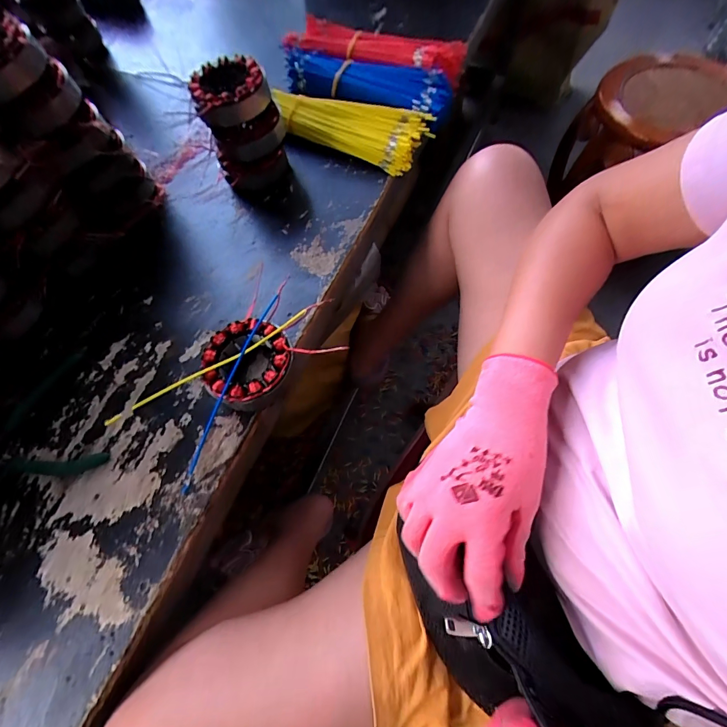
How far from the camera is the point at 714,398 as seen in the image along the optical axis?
0.173m

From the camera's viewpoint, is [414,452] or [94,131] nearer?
[94,131]

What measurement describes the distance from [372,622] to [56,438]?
354 mm

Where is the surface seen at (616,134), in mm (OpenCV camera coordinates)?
(531, -480, 808)

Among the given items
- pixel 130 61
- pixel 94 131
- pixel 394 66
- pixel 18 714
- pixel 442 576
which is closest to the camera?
pixel 442 576

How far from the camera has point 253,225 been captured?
483 millimetres

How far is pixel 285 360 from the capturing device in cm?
35.8

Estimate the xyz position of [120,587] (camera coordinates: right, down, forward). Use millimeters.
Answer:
(-201, 185, 319)

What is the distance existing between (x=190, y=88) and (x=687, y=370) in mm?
527

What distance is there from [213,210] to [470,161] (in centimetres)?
33.7

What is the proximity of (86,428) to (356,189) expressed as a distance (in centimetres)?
40.8

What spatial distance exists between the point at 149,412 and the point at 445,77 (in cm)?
56.8

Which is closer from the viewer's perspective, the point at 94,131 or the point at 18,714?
the point at 18,714

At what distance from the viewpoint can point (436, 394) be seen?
3.110 feet

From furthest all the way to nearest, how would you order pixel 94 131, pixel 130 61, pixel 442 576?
1. pixel 130 61
2. pixel 94 131
3. pixel 442 576

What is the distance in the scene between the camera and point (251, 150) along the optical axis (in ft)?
1.555

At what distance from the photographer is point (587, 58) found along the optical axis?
1.248m

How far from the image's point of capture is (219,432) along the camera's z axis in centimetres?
37.1

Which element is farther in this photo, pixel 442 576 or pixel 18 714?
pixel 18 714

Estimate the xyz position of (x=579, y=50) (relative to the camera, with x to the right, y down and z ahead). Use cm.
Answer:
(62.5, -90.6, 111.6)

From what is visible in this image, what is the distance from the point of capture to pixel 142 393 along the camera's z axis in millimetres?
398

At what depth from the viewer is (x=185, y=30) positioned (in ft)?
2.390

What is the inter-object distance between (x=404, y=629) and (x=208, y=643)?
16.4 cm
